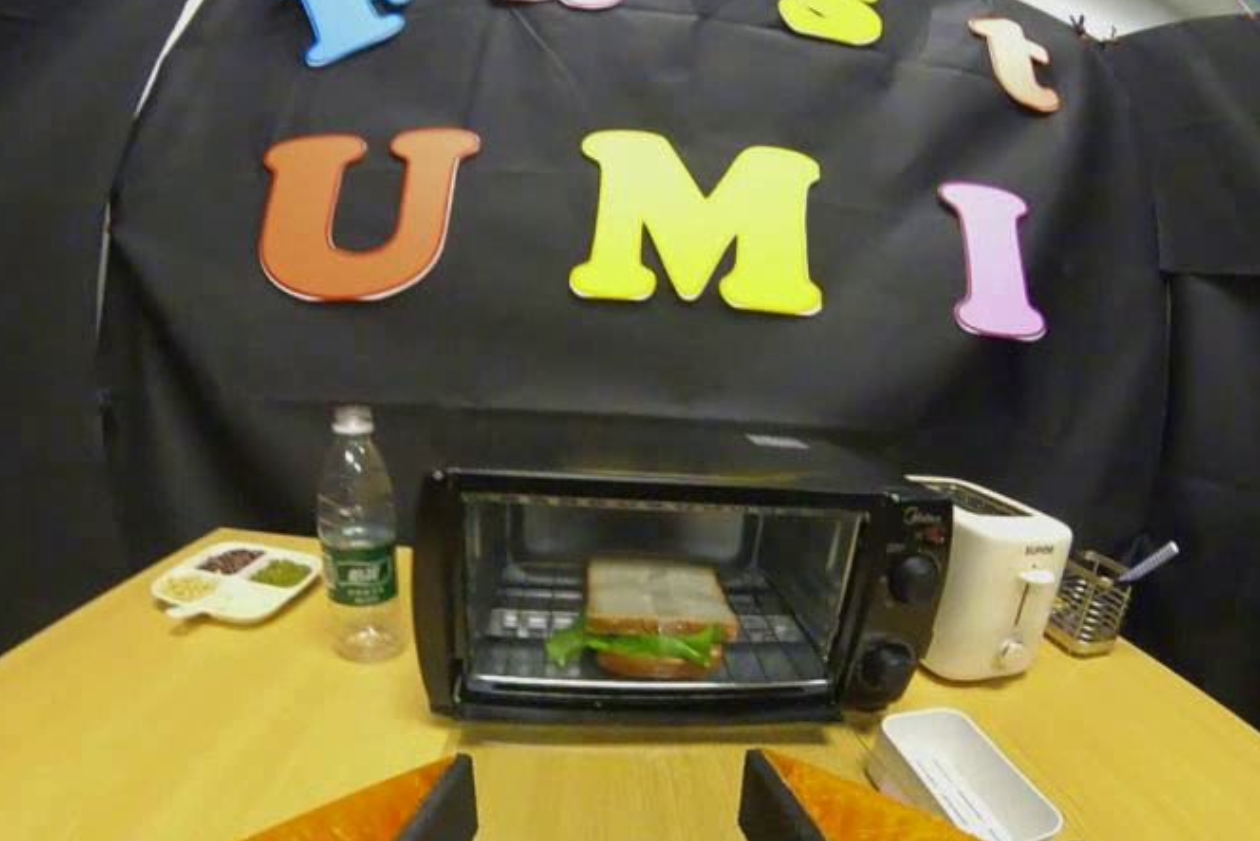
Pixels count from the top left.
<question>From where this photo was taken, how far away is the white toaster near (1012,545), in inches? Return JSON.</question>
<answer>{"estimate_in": 15.3}</answer>
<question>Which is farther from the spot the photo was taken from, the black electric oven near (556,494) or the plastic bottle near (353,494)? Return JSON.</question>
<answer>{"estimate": "plastic bottle"}</answer>
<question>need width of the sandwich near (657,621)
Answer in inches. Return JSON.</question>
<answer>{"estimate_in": 4.0}</answer>
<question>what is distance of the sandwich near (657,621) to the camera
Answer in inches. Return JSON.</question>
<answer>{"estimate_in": 15.1}</answer>
